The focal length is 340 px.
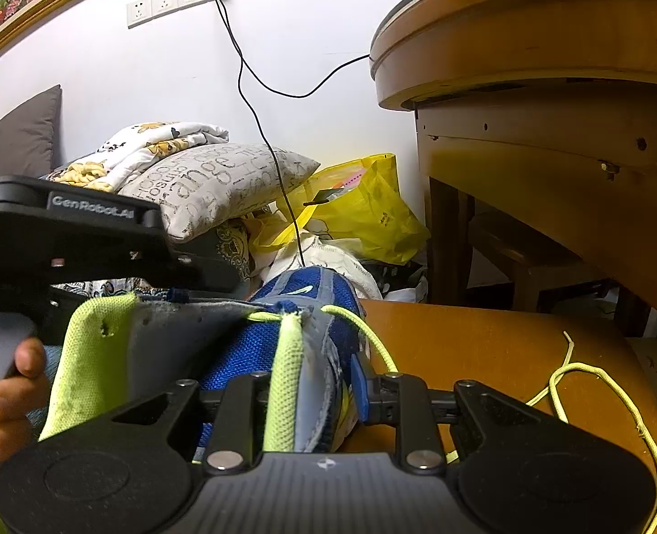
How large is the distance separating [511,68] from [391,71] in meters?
0.186

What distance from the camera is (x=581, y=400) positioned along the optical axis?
6.68 inches

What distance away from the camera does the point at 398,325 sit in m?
0.290

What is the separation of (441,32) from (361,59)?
71.6 cm

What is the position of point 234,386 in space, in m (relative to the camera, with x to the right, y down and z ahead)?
(-0.026, 0.032, 0.086)

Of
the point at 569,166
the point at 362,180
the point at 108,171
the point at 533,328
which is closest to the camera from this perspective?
the point at 569,166

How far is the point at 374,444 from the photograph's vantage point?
17.3 centimetres

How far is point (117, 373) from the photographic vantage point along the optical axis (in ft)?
0.303

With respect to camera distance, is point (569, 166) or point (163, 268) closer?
point (163, 268)

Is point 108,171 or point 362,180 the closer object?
point 108,171

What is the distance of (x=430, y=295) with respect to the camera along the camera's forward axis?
866 mm

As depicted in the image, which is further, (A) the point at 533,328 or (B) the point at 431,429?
(A) the point at 533,328

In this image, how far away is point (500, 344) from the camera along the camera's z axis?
243mm

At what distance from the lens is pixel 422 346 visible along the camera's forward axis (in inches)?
10.14

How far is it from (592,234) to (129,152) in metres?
0.669

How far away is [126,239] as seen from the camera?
0.370ft

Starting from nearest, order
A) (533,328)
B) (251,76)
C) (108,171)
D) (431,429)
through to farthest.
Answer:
1. (431,429)
2. (533,328)
3. (108,171)
4. (251,76)

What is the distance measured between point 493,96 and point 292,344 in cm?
34.6

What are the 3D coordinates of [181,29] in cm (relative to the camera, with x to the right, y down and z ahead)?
(-41.7, -68.9, 72.9)

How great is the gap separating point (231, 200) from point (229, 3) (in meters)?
0.690

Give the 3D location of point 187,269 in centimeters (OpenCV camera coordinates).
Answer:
(-6.7, 0.1, 15.2)

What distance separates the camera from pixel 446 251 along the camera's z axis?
0.831m

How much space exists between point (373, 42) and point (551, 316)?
37.1 cm
